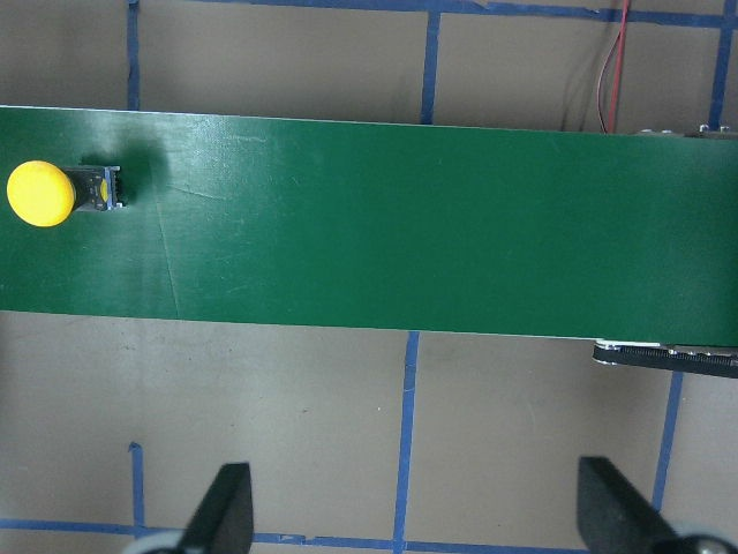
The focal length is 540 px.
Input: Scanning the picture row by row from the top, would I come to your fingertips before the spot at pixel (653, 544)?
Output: yes
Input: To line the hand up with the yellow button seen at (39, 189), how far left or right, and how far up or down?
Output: left by 21.6 cm, then up by 9.2 cm
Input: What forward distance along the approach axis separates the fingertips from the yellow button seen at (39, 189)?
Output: about 17.8 cm
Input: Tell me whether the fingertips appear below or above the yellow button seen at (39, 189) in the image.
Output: below
